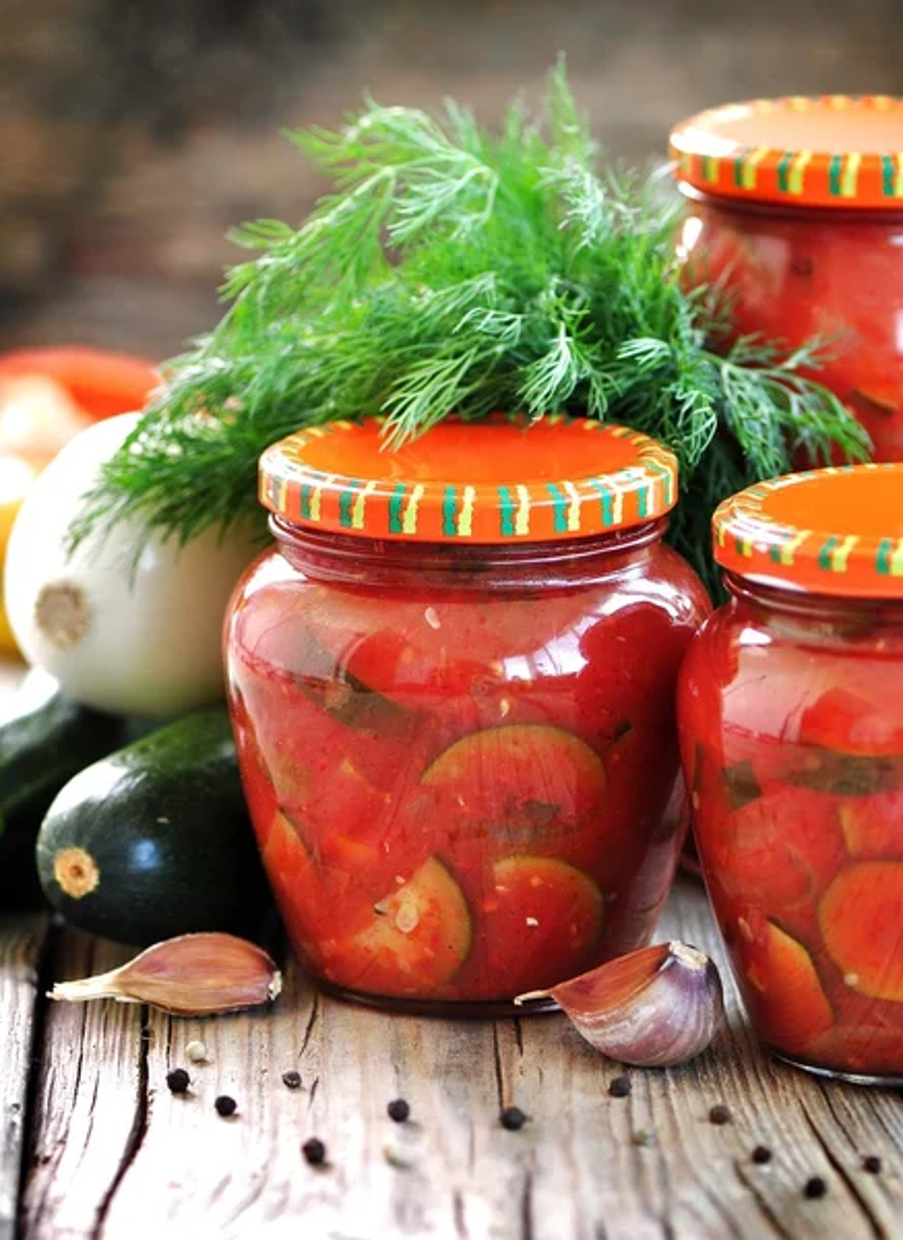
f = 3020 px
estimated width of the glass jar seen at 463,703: 3 inches.
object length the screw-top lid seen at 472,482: 3 inches.
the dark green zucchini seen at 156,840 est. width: 2 inches.
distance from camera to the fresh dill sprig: 25 inches.
